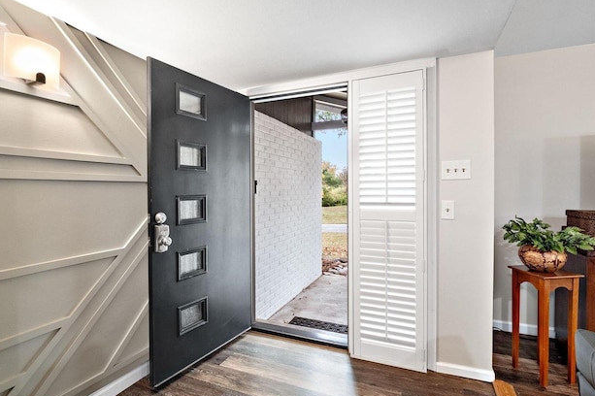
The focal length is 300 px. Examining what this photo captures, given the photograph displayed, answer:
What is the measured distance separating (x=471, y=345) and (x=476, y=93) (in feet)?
5.57

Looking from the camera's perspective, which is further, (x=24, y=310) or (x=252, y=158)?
(x=252, y=158)

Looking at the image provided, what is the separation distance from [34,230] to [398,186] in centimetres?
217

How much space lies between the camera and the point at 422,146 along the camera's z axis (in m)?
2.10

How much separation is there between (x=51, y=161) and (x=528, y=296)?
364 cm

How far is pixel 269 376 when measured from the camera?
211 centimetres

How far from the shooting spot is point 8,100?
146 centimetres

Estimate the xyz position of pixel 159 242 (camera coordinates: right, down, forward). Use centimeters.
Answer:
(-85, 27, 189)

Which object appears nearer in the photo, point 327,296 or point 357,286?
point 357,286

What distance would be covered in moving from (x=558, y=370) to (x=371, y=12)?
265 cm

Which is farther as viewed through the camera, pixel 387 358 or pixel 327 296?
pixel 327 296

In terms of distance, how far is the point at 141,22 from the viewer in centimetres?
169

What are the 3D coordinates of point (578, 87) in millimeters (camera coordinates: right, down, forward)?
(2301, -903, 2442)

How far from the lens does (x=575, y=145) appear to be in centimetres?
245

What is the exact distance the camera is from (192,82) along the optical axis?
7.04ft

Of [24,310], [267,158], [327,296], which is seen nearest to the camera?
[24,310]

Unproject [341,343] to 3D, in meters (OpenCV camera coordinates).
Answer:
(0.36, 1.19, 2.49)

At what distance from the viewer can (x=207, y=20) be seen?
166 centimetres

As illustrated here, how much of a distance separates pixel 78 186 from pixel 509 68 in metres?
3.41

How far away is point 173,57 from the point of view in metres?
2.14

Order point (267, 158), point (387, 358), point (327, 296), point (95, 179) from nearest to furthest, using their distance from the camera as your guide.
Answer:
point (95, 179), point (387, 358), point (267, 158), point (327, 296)

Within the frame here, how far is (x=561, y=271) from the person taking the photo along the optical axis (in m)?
2.05

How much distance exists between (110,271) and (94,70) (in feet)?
4.01
